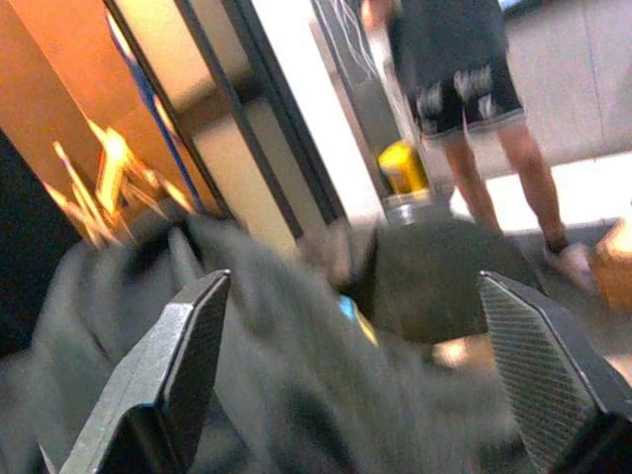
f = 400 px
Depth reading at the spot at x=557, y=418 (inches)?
The spot at x=557, y=418 is at a depth of 3.0 inches.
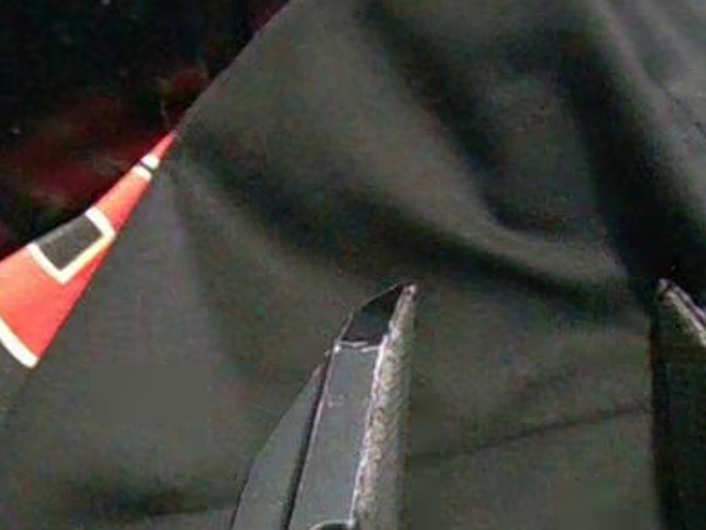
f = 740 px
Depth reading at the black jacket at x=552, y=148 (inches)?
The black jacket at x=552, y=148 is at a depth of 4.4 inches.
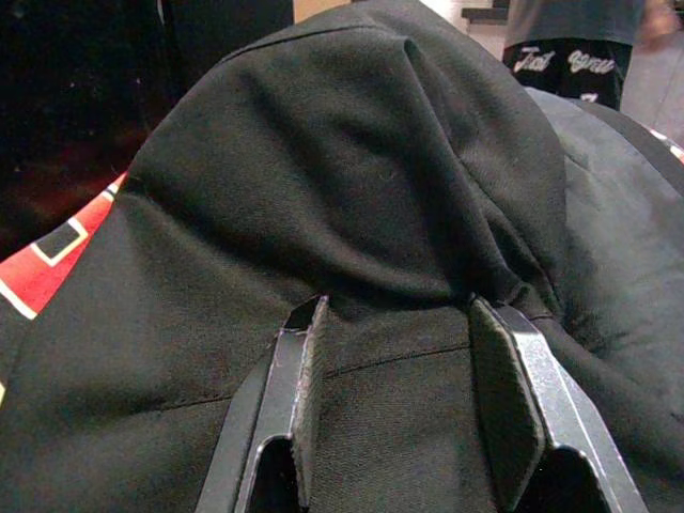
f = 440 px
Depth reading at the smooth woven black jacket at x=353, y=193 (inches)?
The smooth woven black jacket at x=353, y=193 is at a depth of 4.1 inches.
